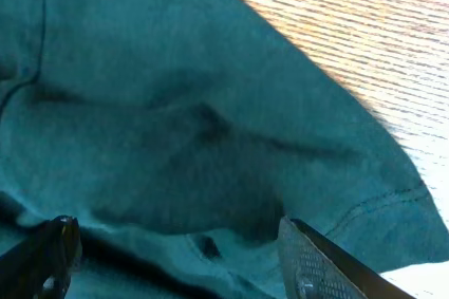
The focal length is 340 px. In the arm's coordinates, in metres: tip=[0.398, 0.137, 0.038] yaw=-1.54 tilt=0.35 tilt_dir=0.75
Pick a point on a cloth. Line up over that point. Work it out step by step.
Cloth: at (74, 87)
Spot straight below the gripper: (203, 178)
Error right in the picture ~ -0.060 m
Error up in the picture ~ 0.034 m
Picture right, in the arm's axes = (cos(yaw), sin(yaw)) = (cos(-1.54), sin(-1.54)) = (0.031, -1.000)
Picture up, in the arm's axes = (-sin(yaw), cos(yaw)) = (1.000, 0.031)
Move = error right * picture right + error up * picture up = -0.060 * (0.031, -1.000) + 0.034 * (1.000, 0.031) = (0.032, 0.061) m
Goal = tip + move = (0.398, 0.137) + (0.032, 0.061) = (0.430, 0.198) m
Length of the move = sqrt(0.032**2 + 0.061**2) = 0.069 m
Already lined up (within 0.02 m)? 0.069 >= 0.02, so no
